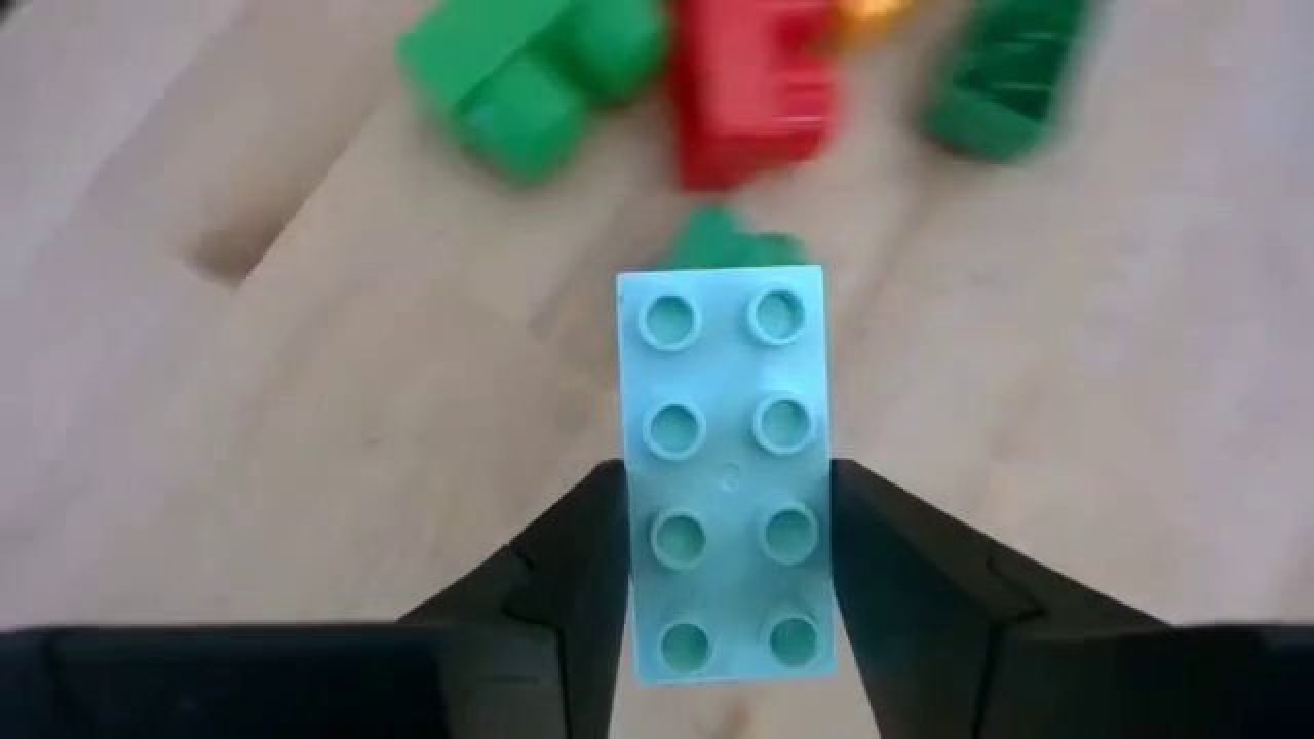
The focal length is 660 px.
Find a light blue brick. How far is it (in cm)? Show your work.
Position in the image: (719, 327)
Opposite edges: (719, 269), (735, 679)
Apparent span = √((735 - 719)² + (679 - 269)²) = 410 px
Actual span ≈ 6.2 cm
Distance from the camera = focal length × actual span / apparent span = 660 × 6.2 / 410 = 10.0 cm
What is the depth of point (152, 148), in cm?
17.0
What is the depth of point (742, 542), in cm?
10.0
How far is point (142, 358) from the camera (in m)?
0.163
